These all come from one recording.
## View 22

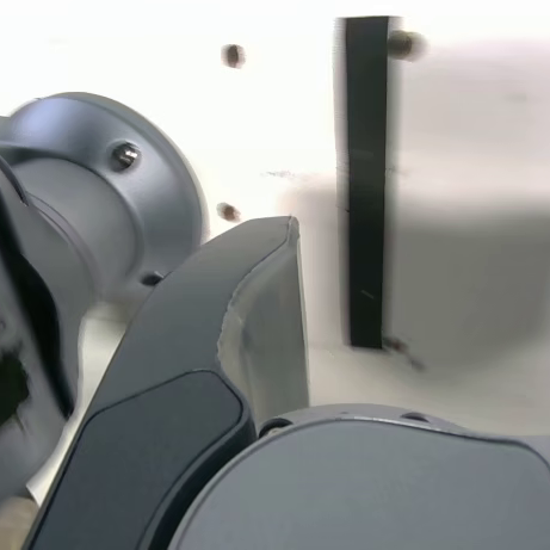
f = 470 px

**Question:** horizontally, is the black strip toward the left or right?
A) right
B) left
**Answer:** A

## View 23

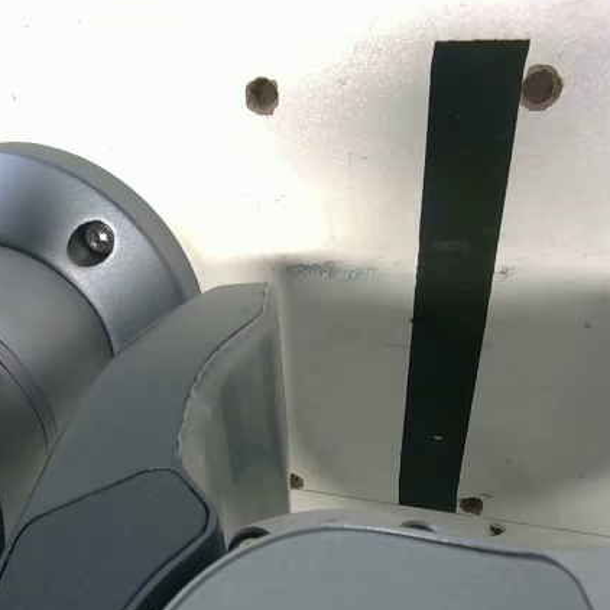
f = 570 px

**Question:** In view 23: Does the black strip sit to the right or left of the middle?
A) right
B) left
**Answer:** A

